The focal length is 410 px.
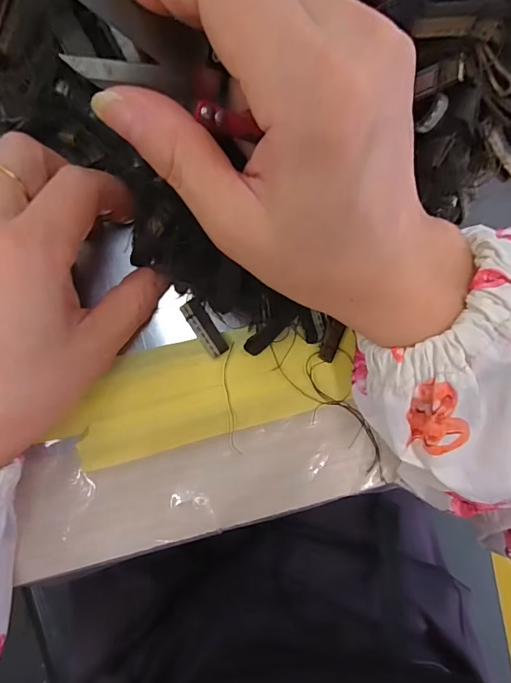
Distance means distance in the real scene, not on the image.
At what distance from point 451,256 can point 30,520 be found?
0.216 m

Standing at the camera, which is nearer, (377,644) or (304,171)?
(304,171)

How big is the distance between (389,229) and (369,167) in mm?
22

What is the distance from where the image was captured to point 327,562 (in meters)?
0.319

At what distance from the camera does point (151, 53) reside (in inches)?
5.15

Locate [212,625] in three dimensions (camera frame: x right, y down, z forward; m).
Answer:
(-0.033, 0.218, 0.281)

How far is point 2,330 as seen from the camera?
4.96 inches

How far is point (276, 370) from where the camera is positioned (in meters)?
0.203

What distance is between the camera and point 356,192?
12.3 cm

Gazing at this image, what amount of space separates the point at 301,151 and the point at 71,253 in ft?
0.268

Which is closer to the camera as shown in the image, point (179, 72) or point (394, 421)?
point (179, 72)

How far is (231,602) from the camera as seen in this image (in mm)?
295

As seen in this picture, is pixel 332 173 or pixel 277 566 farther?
pixel 277 566

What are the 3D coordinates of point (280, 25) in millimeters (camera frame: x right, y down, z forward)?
(4, -69, 108)

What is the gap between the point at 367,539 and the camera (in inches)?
13.30

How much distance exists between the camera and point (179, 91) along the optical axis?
0.452ft

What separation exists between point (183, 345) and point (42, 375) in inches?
2.82

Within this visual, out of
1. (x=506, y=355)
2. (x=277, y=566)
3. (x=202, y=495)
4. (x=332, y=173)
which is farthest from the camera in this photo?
(x=277, y=566)

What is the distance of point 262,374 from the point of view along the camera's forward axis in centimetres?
20.2

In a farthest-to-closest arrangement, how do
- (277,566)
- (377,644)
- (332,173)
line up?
(277,566)
(377,644)
(332,173)

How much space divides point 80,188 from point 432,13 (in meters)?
0.126

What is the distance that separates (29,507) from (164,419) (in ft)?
0.270

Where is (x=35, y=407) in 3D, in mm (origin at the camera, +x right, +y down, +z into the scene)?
(-82, 25, 141)
